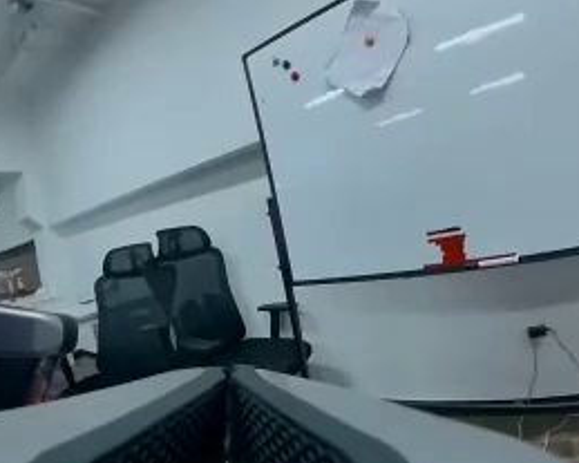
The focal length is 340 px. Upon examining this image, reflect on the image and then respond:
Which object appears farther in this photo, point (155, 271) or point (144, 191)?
point (144, 191)

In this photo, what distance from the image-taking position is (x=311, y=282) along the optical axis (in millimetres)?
1198

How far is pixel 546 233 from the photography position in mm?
798

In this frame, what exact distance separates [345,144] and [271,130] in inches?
11.63

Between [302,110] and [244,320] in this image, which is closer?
[302,110]

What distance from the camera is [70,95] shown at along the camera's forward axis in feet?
8.613

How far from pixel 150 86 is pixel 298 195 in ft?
5.186

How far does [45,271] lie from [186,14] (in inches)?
126.41

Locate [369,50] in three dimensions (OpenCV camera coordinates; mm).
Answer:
(262, -556, 968)

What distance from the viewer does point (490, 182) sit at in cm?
85.8

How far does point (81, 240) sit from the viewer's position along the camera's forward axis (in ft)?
9.388

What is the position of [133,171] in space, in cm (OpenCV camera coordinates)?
(-112.2, -43.2, 223.5)

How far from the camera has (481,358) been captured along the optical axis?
1413 mm

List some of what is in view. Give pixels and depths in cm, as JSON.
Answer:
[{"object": "paper", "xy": [367, 50], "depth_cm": 97.2}]

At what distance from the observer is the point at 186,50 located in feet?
6.164

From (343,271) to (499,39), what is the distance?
2.726ft

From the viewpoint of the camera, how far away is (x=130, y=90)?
217.5cm

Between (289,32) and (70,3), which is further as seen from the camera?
(70,3)
